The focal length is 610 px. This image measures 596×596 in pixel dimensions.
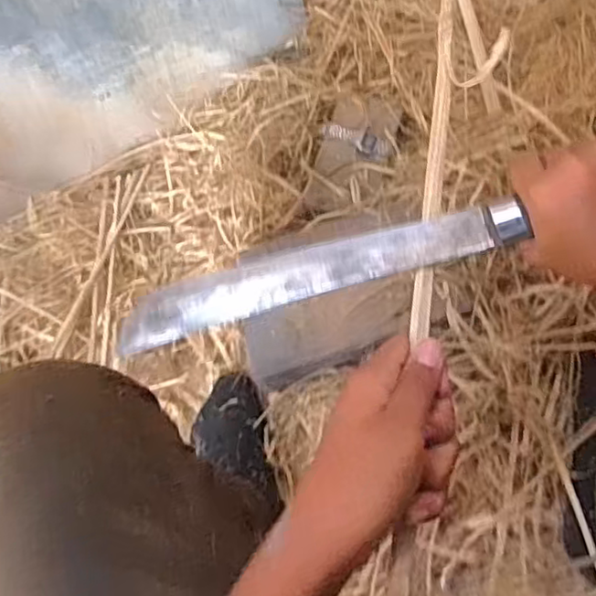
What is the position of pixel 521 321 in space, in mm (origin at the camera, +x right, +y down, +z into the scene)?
(276, 22, 737)

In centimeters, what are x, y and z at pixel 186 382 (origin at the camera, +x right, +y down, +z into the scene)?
(-13.7, 9.4, 88.3)

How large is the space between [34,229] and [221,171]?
1.009 feet

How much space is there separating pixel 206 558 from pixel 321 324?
37.7cm

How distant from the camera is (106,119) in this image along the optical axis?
0.924m

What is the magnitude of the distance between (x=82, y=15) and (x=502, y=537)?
2.622 ft

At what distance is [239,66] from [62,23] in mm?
277

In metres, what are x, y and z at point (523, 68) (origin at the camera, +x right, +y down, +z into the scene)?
(0.346, -0.353, 0.841)

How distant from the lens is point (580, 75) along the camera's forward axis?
2.533ft

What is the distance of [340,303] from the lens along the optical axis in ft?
2.543

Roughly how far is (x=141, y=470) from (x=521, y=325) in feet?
1.593

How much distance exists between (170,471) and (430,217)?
231mm

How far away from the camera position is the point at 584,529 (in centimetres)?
67.2

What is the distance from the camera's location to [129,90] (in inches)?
35.47

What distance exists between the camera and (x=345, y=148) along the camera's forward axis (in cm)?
88.7

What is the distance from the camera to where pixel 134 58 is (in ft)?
2.810

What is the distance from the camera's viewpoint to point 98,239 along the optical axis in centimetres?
96.5

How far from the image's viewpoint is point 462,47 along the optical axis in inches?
34.80
